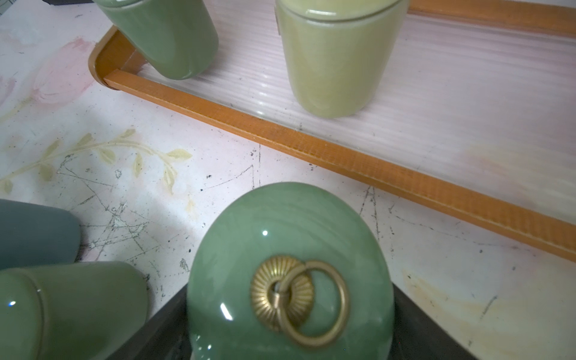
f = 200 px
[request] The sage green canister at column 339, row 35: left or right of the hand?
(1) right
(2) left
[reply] (1)
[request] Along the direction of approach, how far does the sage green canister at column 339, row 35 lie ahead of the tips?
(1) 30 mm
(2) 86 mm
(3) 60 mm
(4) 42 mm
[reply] (3)
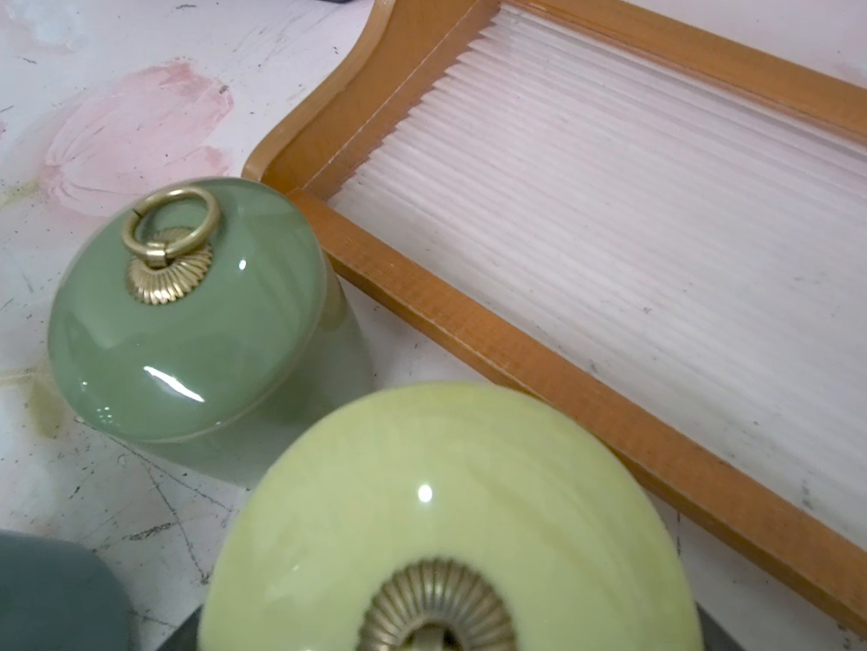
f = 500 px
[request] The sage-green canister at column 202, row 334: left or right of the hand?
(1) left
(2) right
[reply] (1)
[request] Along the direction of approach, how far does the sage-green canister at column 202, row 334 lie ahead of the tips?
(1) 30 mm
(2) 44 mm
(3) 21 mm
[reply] (2)
